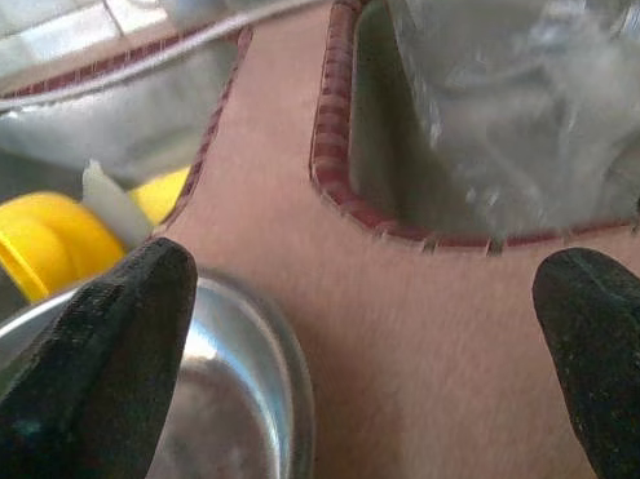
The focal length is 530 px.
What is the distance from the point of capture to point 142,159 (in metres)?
0.52

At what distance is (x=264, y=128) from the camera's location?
0.27 m

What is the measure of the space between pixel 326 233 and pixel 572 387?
113 mm

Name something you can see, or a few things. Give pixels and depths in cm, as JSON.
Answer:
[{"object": "bowl", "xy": [206, 455], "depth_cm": 14.0}]

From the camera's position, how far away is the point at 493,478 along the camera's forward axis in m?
0.11

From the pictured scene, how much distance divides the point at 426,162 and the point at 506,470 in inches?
11.34

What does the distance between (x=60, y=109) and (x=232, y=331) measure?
42.7 cm

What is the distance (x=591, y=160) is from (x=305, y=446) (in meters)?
0.32

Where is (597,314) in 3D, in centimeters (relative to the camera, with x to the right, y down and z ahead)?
(4.2, 1.1, 7.9)

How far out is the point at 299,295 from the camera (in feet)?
0.56

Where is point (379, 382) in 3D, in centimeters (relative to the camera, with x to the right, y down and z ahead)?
(1.6, 3.8, 13.7)

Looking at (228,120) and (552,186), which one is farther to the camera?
(552,186)

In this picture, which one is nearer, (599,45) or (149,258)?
(149,258)

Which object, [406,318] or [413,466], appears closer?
[413,466]

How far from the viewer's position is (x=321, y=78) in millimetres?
292

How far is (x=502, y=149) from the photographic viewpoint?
376mm

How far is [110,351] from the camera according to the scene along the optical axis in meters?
0.07

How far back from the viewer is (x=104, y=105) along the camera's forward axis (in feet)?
1.56
